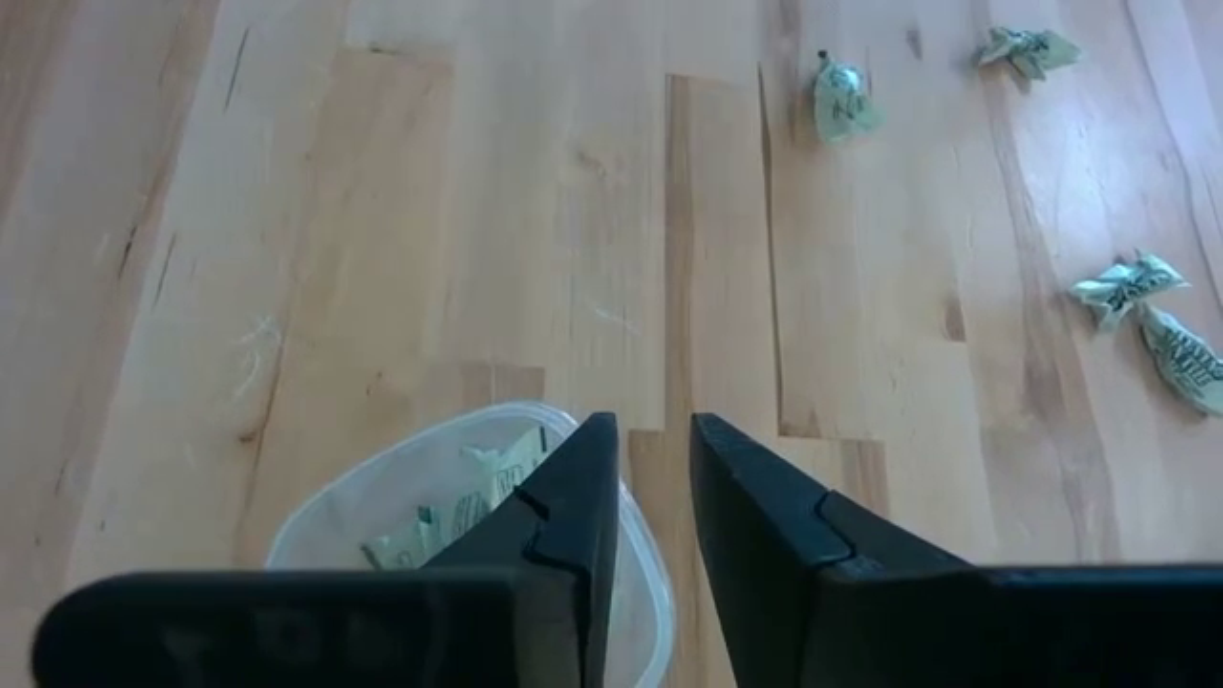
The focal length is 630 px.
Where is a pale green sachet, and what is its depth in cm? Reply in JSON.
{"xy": [1038, 50], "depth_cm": 30.4}
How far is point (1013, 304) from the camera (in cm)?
26.8
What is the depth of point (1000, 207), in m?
0.28
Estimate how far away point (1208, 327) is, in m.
0.29
